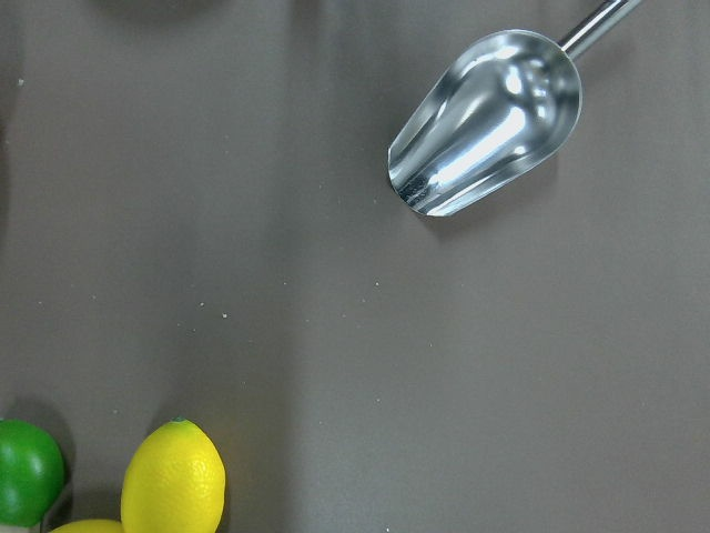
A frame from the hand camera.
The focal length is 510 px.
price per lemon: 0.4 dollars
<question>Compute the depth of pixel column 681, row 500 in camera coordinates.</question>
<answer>~37.9 centimeters.</answer>
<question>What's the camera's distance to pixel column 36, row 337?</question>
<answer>~38.5 centimeters.</answer>
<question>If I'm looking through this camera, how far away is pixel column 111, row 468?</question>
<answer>~37.7 centimeters.</answer>
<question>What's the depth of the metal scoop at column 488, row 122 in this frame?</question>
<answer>~38.0 centimeters.</answer>
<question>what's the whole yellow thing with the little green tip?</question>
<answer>a lemon, maybe a fake one</answer>
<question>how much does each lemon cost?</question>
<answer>each lemon costs 0.4 dollars.</answer>
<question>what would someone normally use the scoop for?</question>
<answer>it's normally used for scooping up dry stuff like flour, grains or ice.</answer>
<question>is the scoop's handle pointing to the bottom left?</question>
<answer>no, it points to the top right</answer>
